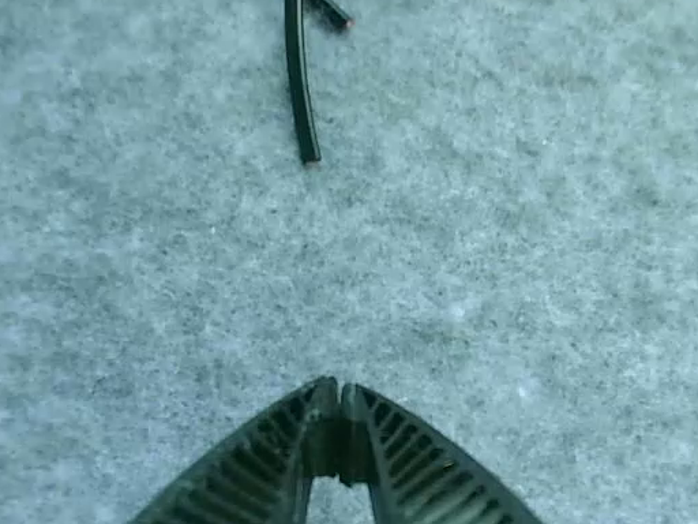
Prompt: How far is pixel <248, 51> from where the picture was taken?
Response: 14.7 cm or so.

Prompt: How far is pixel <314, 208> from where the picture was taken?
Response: 14.1 cm or so.

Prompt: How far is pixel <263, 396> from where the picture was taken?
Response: 13.3 cm or so.

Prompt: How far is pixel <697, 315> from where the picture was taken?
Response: 13.7 cm or so.

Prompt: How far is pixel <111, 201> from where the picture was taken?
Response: 14.1 cm or so.

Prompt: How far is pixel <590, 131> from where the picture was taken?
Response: 14.4 cm or so.

